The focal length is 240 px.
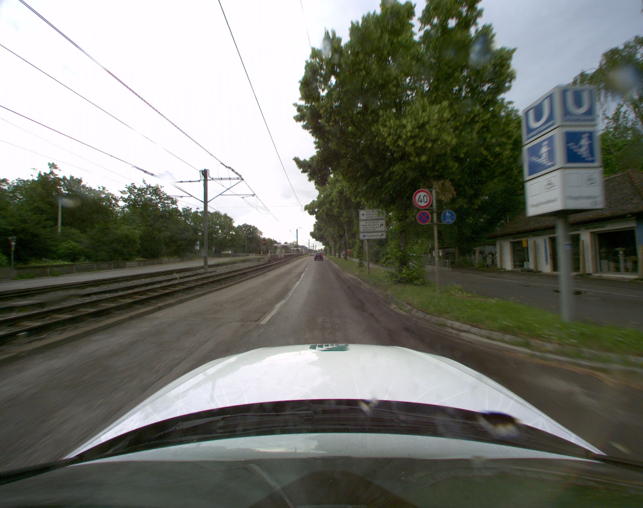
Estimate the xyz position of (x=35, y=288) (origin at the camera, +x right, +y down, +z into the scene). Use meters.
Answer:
(-14.51, 1.75, 12.01)

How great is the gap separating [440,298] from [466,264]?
2188cm

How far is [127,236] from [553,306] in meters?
39.4

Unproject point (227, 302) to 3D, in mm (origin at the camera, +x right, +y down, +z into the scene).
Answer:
(-3213, 1592, 7824)

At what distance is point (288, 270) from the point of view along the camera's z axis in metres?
22.3

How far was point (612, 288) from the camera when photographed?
9430 mm

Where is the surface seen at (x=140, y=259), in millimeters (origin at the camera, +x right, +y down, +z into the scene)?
(-27131, 941, 35079)

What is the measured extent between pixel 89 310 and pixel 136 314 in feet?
7.93

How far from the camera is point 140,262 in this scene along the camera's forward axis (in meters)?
29.4

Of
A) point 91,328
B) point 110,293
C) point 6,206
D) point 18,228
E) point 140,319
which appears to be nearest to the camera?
point 91,328

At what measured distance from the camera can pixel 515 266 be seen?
19.4m

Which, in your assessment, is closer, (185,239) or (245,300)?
(245,300)

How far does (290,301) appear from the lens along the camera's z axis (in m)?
8.14

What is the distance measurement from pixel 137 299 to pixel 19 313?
103 inches

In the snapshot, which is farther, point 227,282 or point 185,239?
point 185,239

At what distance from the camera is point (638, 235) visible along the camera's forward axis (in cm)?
1157

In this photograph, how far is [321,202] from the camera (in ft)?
67.4

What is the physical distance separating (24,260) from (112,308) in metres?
28.4

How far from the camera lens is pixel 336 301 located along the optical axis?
8192 mm

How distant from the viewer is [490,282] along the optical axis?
11301mm

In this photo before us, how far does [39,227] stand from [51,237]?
203cm

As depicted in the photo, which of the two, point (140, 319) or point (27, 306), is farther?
point (27, 306)

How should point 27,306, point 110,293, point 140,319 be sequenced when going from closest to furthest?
point 140,319, point 27,306, point 110,293
